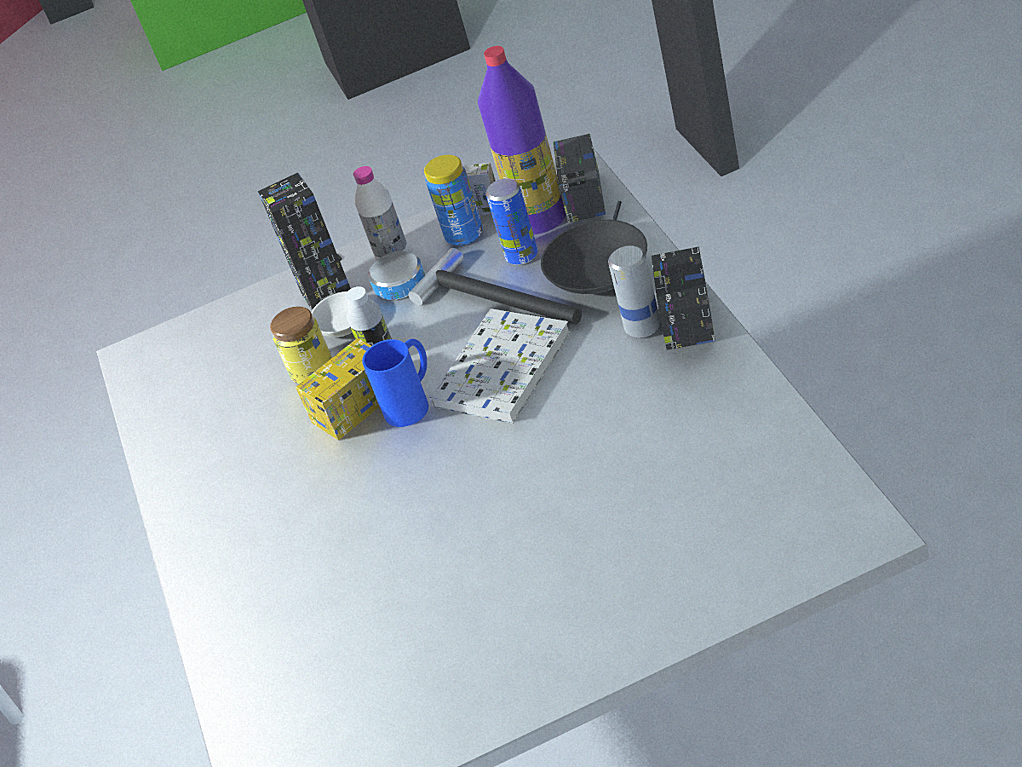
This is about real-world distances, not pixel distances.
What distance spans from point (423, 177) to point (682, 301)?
6.613 feet

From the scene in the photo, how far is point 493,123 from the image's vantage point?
2.299 meters

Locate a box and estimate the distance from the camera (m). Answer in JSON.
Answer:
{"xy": [339, 392], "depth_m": 2.157}

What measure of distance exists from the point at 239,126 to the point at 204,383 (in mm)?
2239

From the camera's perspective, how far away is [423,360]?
2204 millimetres

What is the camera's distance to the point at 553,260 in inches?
92.11

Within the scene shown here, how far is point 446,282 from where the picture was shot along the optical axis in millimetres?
2366

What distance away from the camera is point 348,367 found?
2186mm

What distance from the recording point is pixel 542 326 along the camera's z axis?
2.237 meters

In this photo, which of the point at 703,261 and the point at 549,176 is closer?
the point at 549,176

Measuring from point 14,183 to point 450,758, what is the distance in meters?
3.238

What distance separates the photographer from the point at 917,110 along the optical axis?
3760 millimetres

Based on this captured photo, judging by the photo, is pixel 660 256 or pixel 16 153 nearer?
pixel 660 256

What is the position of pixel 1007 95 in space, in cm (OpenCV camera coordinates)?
(120.3, -69.6, 371.9)

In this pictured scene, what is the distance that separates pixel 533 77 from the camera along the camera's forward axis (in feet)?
14.004

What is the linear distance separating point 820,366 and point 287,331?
137.7 centimetres

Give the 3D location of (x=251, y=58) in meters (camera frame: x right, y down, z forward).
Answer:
(-0.797, -0.999, 4.720)
